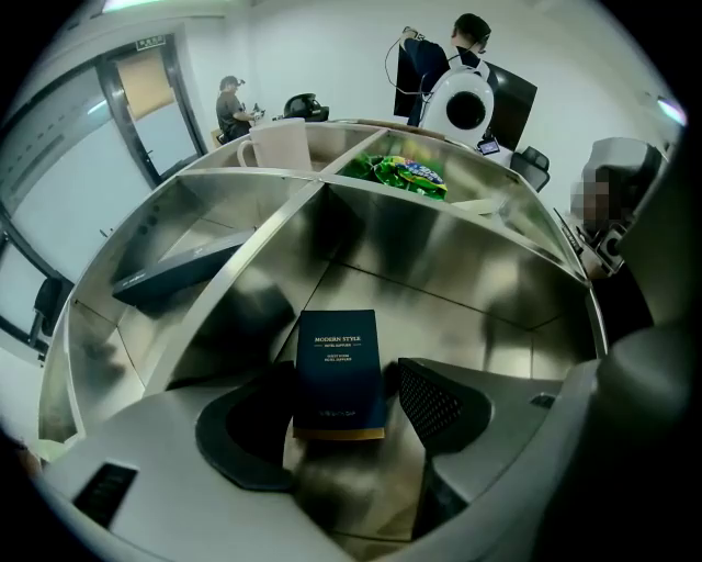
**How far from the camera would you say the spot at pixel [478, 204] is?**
Approximately 20.3 centimetres.

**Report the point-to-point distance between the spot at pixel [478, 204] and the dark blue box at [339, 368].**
Approximately 28.4 centimetres.

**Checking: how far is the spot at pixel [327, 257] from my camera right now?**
Approximately 13.9 centimetres.

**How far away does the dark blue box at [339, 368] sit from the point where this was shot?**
Approximately 9.9 centimetres.

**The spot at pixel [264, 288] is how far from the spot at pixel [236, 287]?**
Approximately 1.8 centimetres.

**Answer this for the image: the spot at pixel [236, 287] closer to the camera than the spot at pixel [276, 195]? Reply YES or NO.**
YES.

